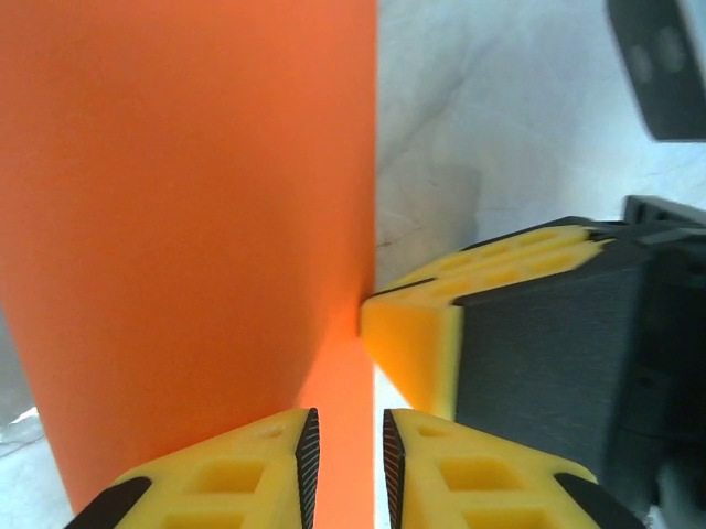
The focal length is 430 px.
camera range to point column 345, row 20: 0.098 m
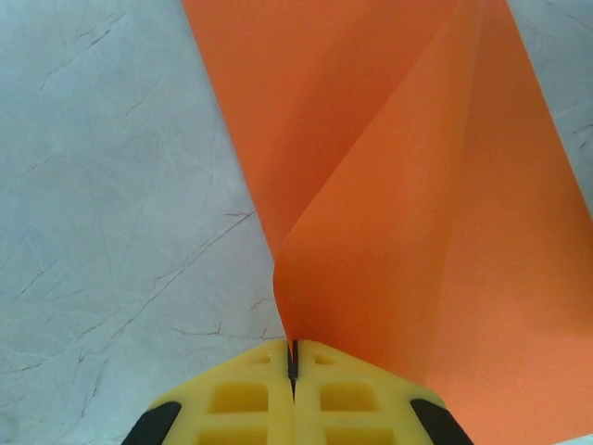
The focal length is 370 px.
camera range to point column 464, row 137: 0.111 m
